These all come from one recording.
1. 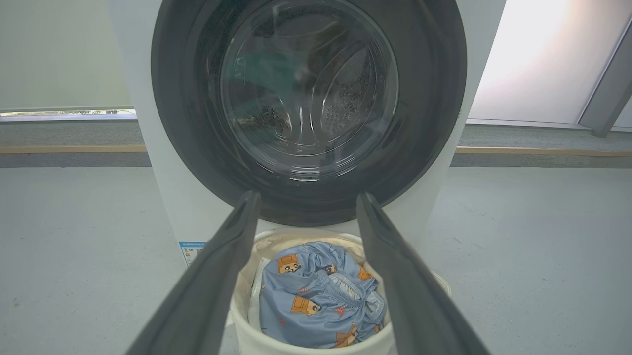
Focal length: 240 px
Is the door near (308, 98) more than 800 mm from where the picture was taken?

no

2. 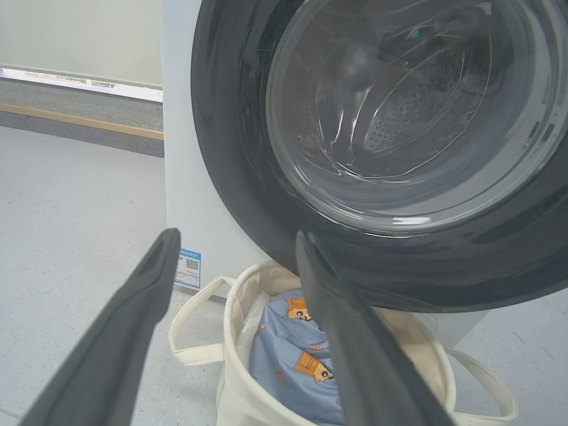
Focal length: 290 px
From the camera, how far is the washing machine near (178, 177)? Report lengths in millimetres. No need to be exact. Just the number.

481

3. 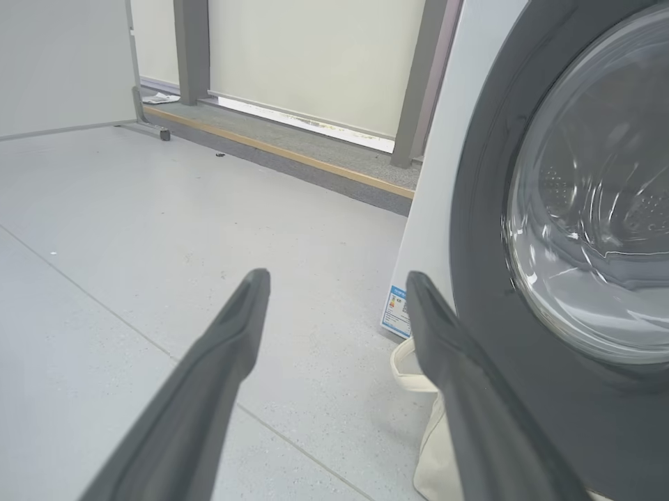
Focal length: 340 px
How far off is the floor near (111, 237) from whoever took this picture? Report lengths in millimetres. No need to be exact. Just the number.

997

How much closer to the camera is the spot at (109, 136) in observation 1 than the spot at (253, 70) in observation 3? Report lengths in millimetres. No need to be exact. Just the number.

567

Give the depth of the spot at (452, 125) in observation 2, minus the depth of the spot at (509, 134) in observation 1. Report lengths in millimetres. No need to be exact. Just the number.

-1016

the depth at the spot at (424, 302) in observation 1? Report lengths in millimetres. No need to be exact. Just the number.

59

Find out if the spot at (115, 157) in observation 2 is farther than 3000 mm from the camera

no

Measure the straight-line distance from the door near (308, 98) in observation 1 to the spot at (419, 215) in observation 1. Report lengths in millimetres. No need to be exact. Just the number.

377

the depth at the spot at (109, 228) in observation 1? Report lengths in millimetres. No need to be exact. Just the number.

812

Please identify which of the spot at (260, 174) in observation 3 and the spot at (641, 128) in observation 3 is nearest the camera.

spot at (641, 128) in observation 3

